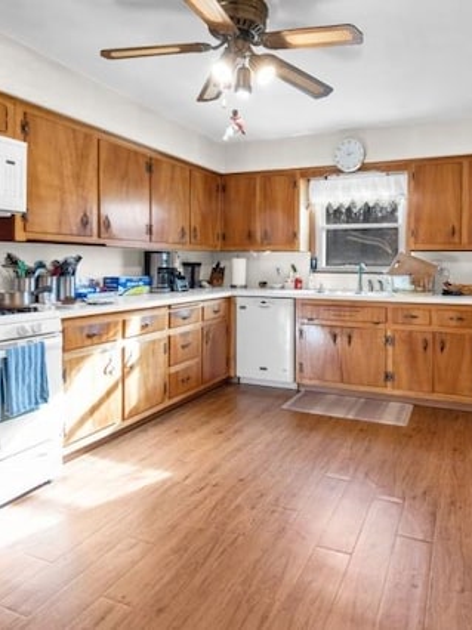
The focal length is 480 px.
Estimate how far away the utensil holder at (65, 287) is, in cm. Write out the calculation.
Edges: (66, 275), (65, 304)
Actual size ≈ 19.2 cm
Apparent size = √((66 − 65)² + (304 − 275)²) = 29 px
Distance = focal length × actual size ÷ apparent size = 480 × 19.2 ÷ 29 = 317.8 cm
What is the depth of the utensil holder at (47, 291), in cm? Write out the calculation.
Edges: (45, 274), (45, 305)
Actual size ≈ 19.0 cm
Apparent size = 305 − 274 = 31 px
Distance = focal length × actual size ÷ apparent size = 480 × 19.0 ÷ 31 = 294.2 cm
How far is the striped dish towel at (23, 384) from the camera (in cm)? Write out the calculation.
Edges: (22, 342), (28, 413)
Actual size ≈ 34.5 cm
Apparent size = √((28 − 22)² + (413 − 342)²) = 71 px
Distance = focal length × actual size ÷ apparent size = 480 × 34.5 ÷ 71 = 233.2 cm
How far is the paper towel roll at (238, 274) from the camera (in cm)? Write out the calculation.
Edges: (238, 257), (238, 288)
Actual size ≈ 32.4 cm
Apparent size = 288 − 257 = 31 px
Distance = focal length × actual size ÷ apparent size = 480 × 32.4 ÷ 31 = 501.7 cm
